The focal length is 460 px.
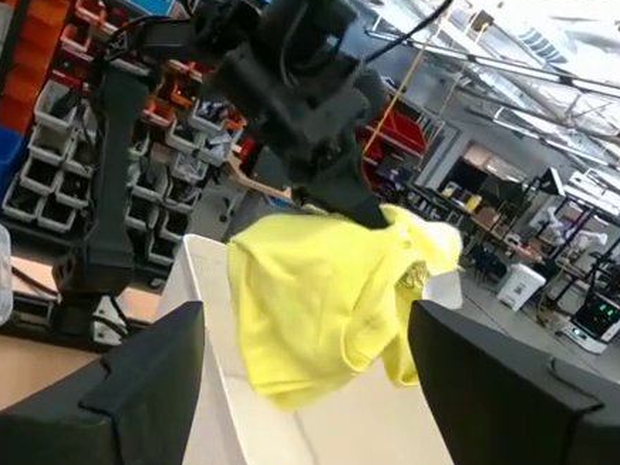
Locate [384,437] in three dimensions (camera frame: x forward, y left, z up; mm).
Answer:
(574, -91, -254)

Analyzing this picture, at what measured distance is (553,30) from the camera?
5.136 metres

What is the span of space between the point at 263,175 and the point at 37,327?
1714 mm

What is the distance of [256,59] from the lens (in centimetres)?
36.9

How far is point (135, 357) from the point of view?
0.071 m

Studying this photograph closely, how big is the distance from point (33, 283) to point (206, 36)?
17.60 inches

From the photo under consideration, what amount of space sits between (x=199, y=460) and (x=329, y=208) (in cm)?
23.5

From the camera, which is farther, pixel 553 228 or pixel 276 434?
pixel 553 228

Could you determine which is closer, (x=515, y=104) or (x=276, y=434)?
(x=276, y=434)

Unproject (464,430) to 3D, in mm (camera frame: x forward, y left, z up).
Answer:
(85, -28, -36)

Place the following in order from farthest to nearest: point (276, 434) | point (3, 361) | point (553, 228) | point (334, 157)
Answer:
1. point (553, 228)
2. point (276, 434)
3. point (3, 361)
4. point (334, 157)

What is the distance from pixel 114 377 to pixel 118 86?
59.6 centimetres

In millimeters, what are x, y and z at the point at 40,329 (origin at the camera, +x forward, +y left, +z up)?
(560, 352, -126)

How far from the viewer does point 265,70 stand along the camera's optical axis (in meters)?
0.365

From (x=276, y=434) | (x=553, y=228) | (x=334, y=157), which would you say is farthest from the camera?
(x=553, y=228)

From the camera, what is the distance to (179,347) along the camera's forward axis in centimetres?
8.1

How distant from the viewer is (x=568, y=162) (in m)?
5.671

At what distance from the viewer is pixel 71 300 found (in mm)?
573

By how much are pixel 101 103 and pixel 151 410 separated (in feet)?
1.919

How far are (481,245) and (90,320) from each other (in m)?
5.090

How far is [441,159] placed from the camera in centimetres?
545.5

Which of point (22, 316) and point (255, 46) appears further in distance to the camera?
point (22, 316)

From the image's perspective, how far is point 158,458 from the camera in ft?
0.233
